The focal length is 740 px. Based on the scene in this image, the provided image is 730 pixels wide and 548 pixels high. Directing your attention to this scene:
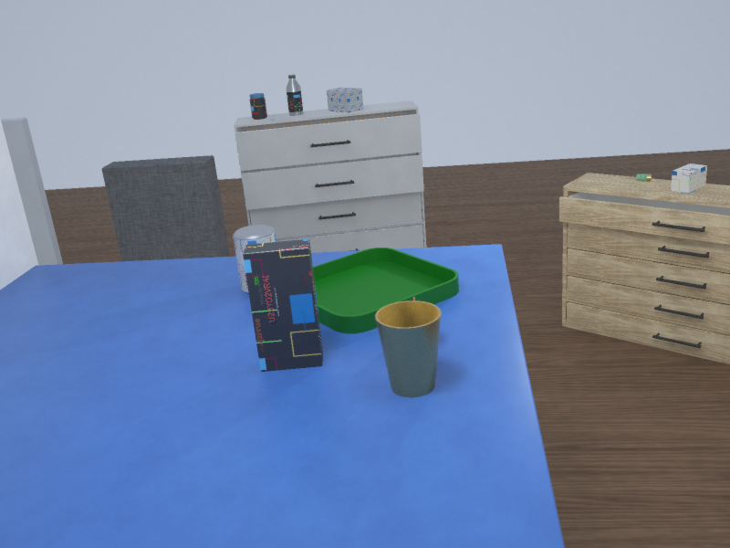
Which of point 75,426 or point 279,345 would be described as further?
point 279,345

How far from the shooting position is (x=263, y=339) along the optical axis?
1025mm

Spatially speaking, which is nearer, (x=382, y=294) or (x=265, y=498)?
(x=265, y=498)

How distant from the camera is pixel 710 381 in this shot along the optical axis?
2473 mm

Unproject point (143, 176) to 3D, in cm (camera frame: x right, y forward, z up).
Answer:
(-81.1, 269.8, 35.6)

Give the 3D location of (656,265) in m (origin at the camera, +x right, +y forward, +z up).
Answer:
(1.030, 2.603, 0.031)

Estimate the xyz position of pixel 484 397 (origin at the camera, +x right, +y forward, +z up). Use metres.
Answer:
(0.151, 0.929, -0.156)

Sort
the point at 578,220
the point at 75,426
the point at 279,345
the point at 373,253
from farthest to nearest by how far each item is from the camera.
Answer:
the point at 578,220, the point at 373,253, the point at 279,345, the point at 75,426

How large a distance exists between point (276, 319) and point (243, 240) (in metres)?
0.30

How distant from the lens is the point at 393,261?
1401mm

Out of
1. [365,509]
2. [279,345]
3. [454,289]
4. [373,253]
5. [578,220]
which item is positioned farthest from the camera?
[578,220]

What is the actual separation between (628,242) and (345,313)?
1751 millimetres

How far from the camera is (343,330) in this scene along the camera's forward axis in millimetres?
1137

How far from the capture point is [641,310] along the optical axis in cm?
269.5

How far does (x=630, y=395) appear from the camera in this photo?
2436 millimetres

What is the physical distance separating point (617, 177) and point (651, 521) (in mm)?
1368

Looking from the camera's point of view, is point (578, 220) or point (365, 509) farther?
point (578, 220)

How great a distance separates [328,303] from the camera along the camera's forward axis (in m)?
1.24

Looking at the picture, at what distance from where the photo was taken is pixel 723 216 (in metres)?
2.33

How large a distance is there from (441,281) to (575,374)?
4.836 feet

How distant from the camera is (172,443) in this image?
89.3 centimetres

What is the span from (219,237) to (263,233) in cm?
153.0

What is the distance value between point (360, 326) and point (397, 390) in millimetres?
201
